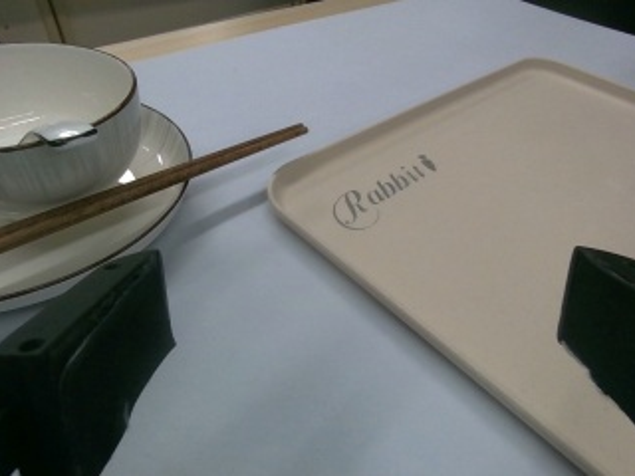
(1) What's the distance to the spot at pixel (x=443, y=328) from the camera position?
Solution: 213mm.
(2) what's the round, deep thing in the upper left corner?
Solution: it's a white bowl with a dark brown rim.
(3) How much depth separates the spot at pixel (x=84, y=298) from the spot at pixel (x=18, y=298)?
Solution: 104mm.
(4) What is the depth value of the spoon located at (x=64, y=131)?
Solution: 161mm.
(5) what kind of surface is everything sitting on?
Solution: a pale bluish-white tabletop
(6) need distance the spot at pixel (x=592, y=342) to the spoon located at (x=64, y=131)
Solution: 178mm.
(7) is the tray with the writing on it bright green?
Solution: no, it's beige
